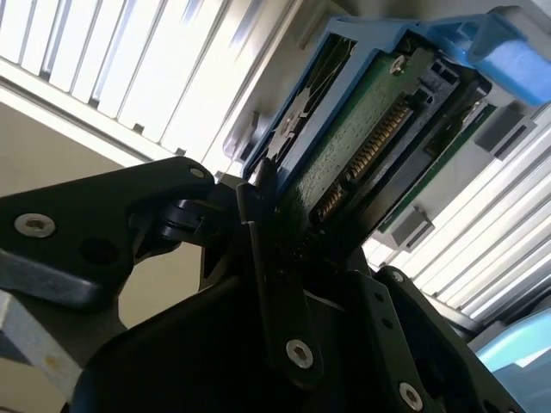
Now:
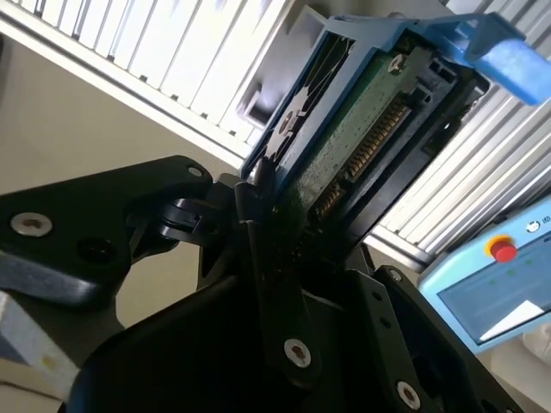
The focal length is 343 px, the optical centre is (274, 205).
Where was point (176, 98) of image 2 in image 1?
[140, 130]
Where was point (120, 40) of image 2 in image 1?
[57, 51]
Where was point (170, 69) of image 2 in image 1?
[131, 92]
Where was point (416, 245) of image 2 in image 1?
[458, 310]
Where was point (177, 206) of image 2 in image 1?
moved
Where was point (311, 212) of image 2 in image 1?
moved
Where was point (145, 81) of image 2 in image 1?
[96, 108]
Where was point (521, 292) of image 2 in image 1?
out of view
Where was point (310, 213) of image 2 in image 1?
moved
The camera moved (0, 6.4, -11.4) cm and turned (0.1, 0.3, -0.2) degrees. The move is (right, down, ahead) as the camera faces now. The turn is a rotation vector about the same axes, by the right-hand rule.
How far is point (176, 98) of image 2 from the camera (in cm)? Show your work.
Same point in image 1: (140, 130)
Lens distortion: small
With the camera's turn undone = (140, 130) rotated by (-0.1, -0.3, 0.2) degrees = (138, 130)
Disparity in x = 138 - 176 = -38 px
Pixels from centre = 138 - 274 = -136 px
Depth = (focal length · move right - pixels from centre · move ahead) / disparity = (343 · 0 - (-136) · (-11.4)) / (-38) = (0 - 1550.4) / (-38) = -1550.4 / (-38) = 40.8 cm
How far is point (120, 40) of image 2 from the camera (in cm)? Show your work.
Same point in image 1: (57, 51)
Lens distortion: small
With the camera's turn undone = (57, 51) rotated by (-0.1, -0.3, 0.2) degrees = (55, 50)
Disparity in x = 55 - 120 = -65 px
Pixels from centre = 55 - 274 = -219 px
Depth = (focal length · move right - pixels from centre · move ahead) / disparity = (343 · 0 - (-219) · (-11.4)) / (-65) = (0 - 2496.6) / (-65) = -2496.6 / (-65) = 38.4 cm
